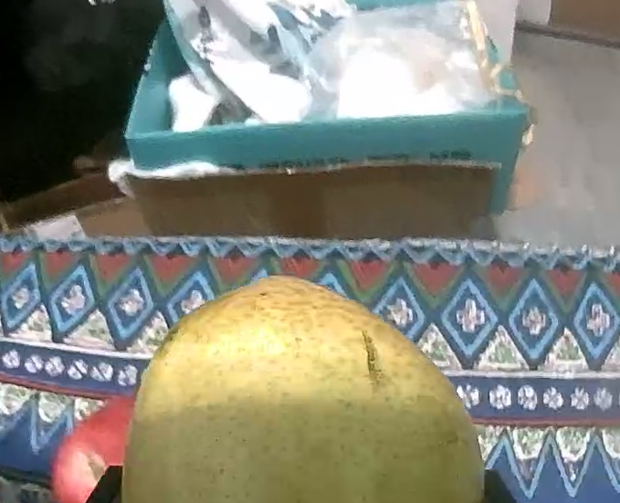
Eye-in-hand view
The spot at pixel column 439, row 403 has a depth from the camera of 9.3 centimetres.
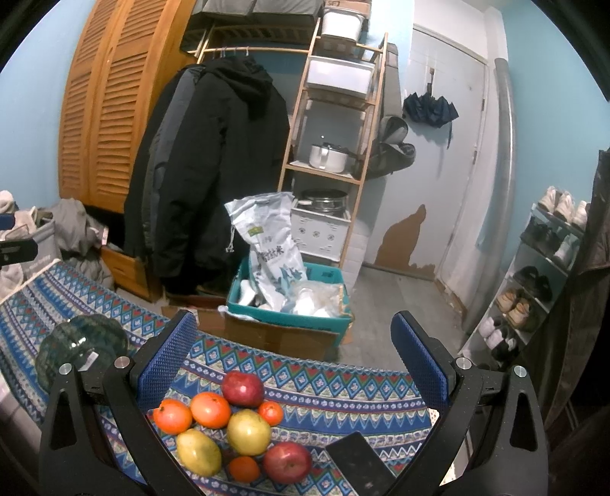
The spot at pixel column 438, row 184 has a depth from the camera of 144.1 centimetres.
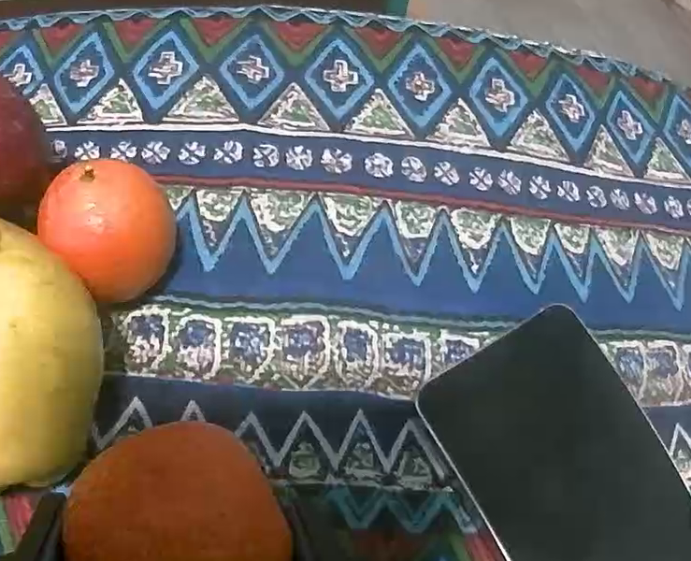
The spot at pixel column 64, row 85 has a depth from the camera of 21.9 centimetres.
